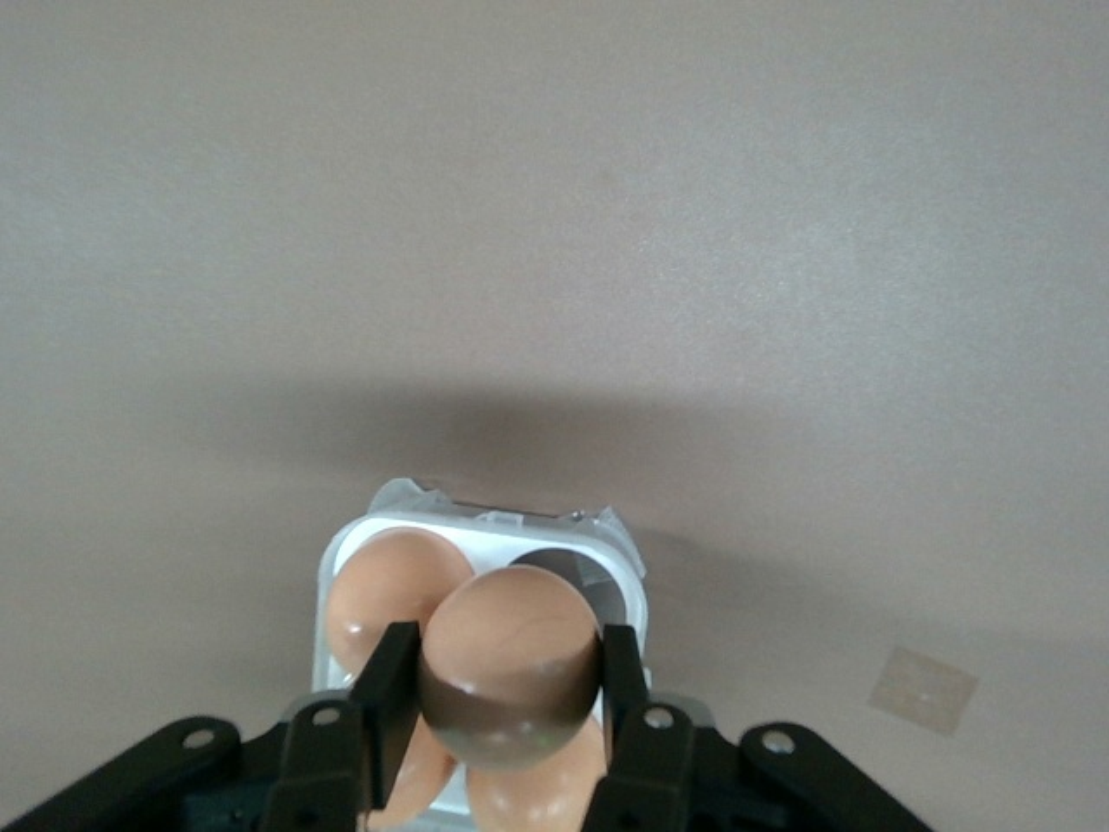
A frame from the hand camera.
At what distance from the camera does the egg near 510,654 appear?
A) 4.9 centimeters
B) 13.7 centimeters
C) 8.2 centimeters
B)
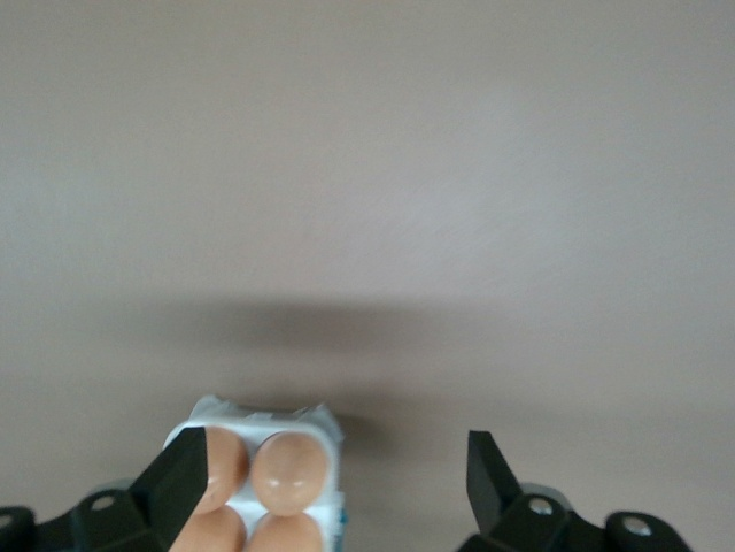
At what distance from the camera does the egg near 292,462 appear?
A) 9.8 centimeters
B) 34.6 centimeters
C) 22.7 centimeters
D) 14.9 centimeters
C)
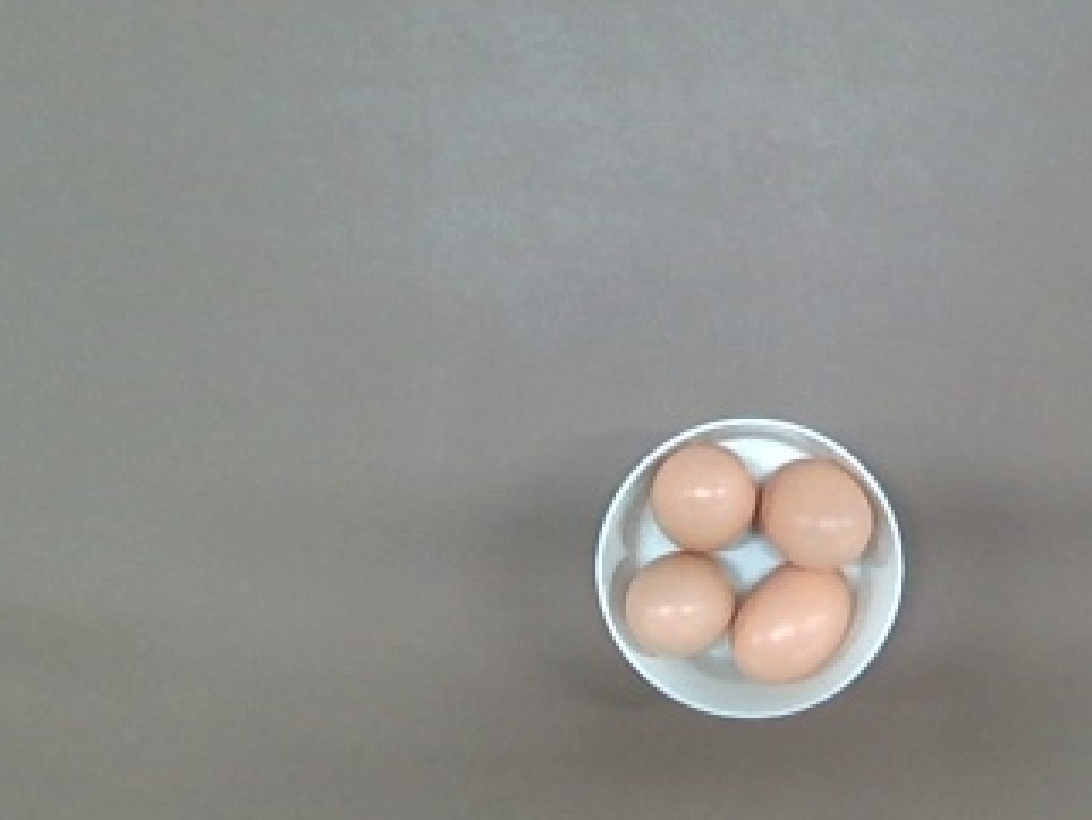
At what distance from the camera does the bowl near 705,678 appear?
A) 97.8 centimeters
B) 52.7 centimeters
B)
